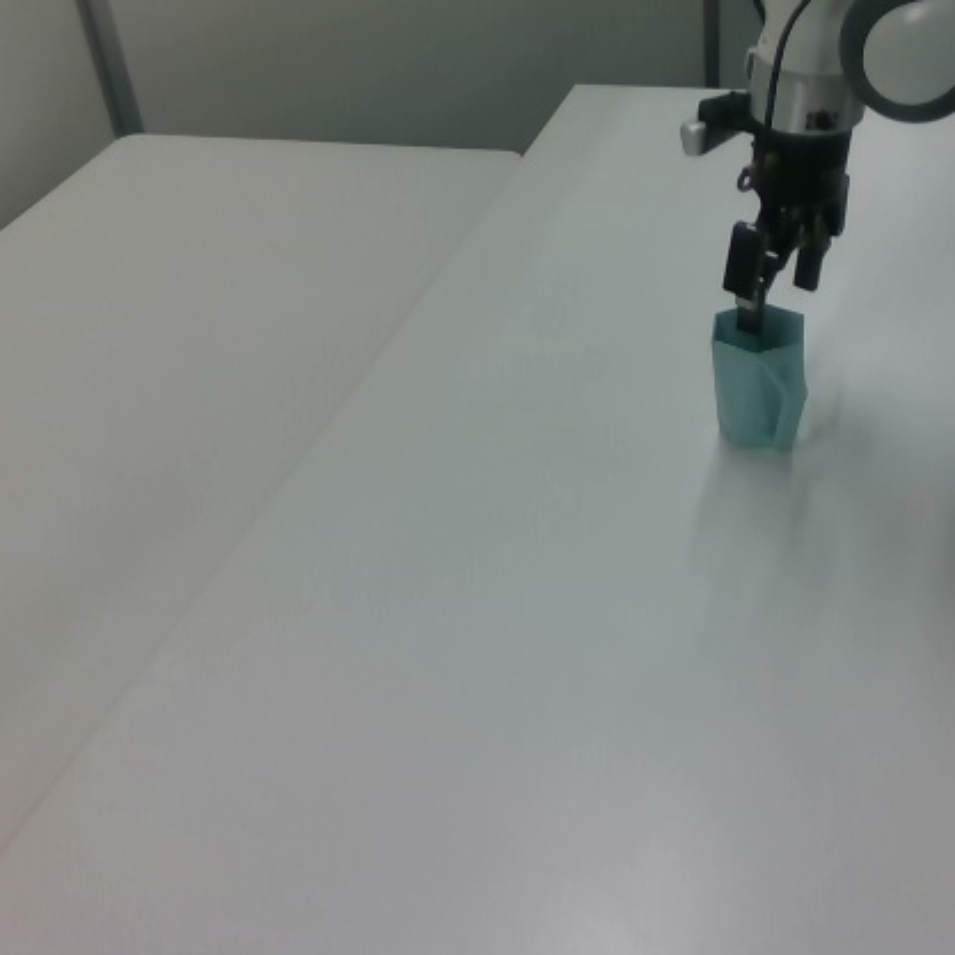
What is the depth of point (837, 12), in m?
1.00
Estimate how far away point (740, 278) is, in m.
1.12
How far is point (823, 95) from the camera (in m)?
1.04
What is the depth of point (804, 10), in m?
1.00
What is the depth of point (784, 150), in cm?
109.2
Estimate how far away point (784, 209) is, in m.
1.11
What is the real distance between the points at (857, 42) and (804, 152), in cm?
15.0
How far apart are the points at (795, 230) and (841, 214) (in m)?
0.09
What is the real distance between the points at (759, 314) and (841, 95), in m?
0.19
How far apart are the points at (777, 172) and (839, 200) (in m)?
0.11
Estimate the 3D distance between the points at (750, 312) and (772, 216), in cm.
8.1
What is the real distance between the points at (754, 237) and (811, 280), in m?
0.14
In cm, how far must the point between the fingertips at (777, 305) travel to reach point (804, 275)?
4.5
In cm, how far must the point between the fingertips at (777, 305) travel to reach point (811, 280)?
4.5
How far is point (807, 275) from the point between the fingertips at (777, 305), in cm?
4.5
